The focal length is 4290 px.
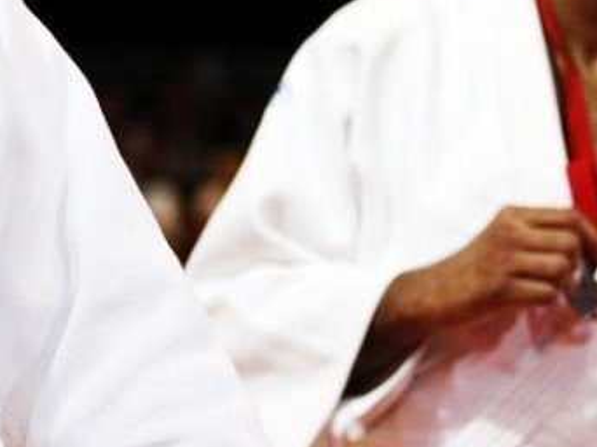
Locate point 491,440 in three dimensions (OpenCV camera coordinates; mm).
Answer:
(249, 280, 5529)

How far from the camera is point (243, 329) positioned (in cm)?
579

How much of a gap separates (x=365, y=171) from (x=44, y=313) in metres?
1.89

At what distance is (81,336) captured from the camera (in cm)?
391

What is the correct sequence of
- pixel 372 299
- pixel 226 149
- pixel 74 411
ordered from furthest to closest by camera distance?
pixel 226 149 > pixel 372 299 > pixel 74 411

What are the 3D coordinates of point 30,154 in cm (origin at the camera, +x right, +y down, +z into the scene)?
(-25, -6, 397)

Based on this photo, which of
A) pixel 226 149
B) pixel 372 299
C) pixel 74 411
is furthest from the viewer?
pixel 226 149

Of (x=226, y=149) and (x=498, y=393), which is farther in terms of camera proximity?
(x=226, y=149)

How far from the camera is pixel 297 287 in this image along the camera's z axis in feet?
18.8

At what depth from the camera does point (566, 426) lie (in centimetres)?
554

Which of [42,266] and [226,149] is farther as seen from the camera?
[226,149]

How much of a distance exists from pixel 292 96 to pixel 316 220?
0.74 feet

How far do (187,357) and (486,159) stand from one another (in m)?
1.75

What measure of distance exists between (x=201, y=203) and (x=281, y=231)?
15912mm

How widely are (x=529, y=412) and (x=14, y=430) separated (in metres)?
1.68

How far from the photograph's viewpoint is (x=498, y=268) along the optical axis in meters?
5.17

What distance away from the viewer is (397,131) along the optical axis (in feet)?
19.0

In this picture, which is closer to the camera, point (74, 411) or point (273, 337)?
point (74, 411)

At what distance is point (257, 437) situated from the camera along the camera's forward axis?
396 cm

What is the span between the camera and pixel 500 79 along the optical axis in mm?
5818

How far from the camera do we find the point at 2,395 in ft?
13.0

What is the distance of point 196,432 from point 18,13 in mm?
487

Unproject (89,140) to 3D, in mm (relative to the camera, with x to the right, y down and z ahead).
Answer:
(-197, -78, 4065)
